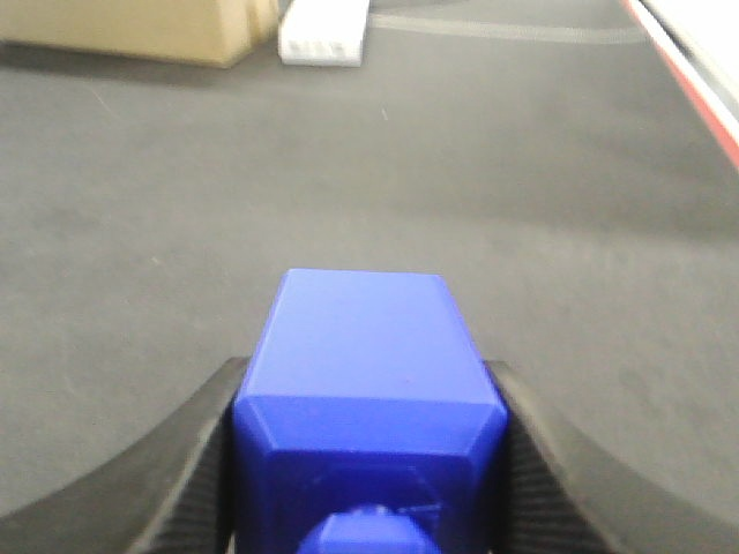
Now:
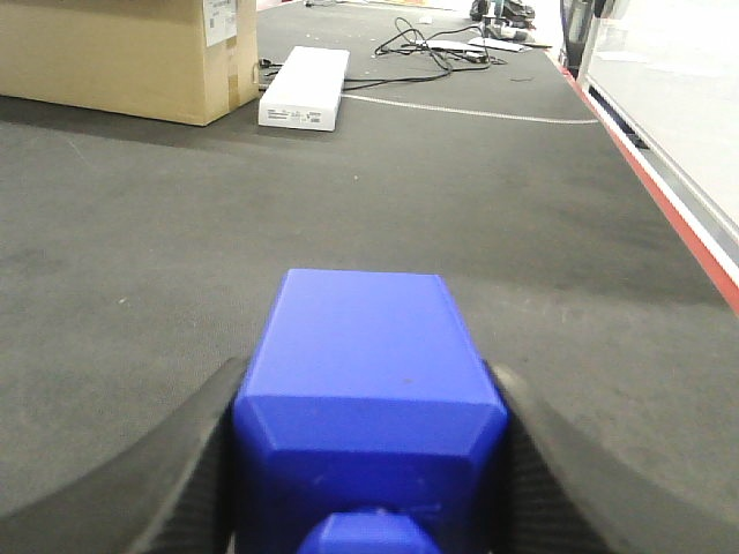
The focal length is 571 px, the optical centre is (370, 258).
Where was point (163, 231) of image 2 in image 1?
[191, 184]
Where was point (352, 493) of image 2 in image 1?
moved
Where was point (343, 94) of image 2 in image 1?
[369, 16]
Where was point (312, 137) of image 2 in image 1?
[337, 71]
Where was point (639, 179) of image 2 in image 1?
[690, 100]
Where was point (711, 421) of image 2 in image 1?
out of view
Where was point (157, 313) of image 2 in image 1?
[191, 272]
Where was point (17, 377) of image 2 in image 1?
[60, 344]
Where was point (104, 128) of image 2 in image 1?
[125, 73]
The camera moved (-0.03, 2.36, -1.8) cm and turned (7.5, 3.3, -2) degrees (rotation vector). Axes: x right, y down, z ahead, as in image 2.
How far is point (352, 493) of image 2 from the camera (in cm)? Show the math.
Same point in image 1: it moved, so can't triangulate
Estimated depth ≈ 9.1 cm
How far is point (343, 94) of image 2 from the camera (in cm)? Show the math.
Same point in image 1: (369, 16)
Lens distortion: small
With the camera's turn undone = (369, 16) rotated by (-7.5, -3.3, 2) degrees = (344, 99)
Parallax in y = 99 - 94 = 5 px, too small to triangulate
Estimated depth ≈ 130.3 cm
